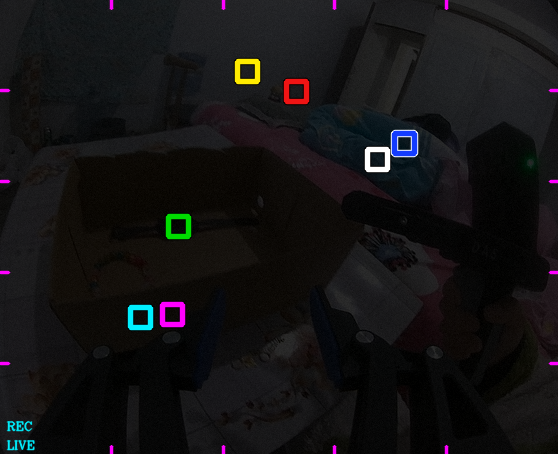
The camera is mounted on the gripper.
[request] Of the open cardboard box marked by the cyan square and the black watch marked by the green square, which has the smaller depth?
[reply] That's the open cardboard box.
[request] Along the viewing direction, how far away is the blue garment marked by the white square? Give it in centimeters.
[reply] The camera is 69.9 cm from the blue garment marked by the white square.
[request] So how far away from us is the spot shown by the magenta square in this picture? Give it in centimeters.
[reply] Maybe 16.0 cm.
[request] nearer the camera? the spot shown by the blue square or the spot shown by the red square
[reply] It's the spot shown by the blue square.
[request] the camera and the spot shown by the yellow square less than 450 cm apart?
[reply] yes
